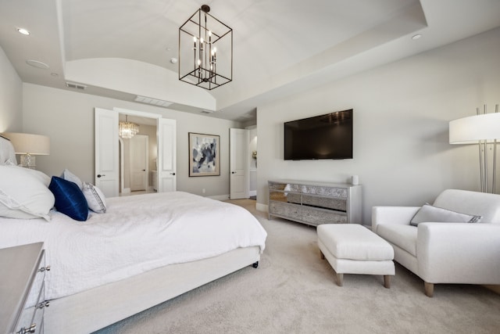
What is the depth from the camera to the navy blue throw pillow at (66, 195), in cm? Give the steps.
Opposite edges: (52, 176), (86, 220)
Real size across the line of sight ≈ 41.0 cm
Size in pixels = √((86 − 52)² + (220 − 176)²) = 56 px
Focal length ≈ 210 px
Depth = focal length × real size ÷ size in pixels = 210 × 41.0 ÷ 56 = 153.8 cm
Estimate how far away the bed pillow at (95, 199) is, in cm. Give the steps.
Opposite edges: (89, 183), (100, 213)
Real size across the line of sight ≈ 28.9 cm
Size in pixels = √((100 − 89)² + (213 − 183)²) = 32 px
Depth = focal length × real size ÷ size in pixels = 210 × 28.9 ÷ 32 = 189.7 cm
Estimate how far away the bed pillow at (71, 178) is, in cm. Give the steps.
Opposite edges: (62, 173), (83, 187)
Real size across the line of sight ≈ 23.2 cm
Size in pixels = √((83 − 62)² + (187 − 173)²) = 25 px
Depth = focal length × real size ÷ size in pixels = 210 × 23.2 ÷ 25 = 194.9 cm
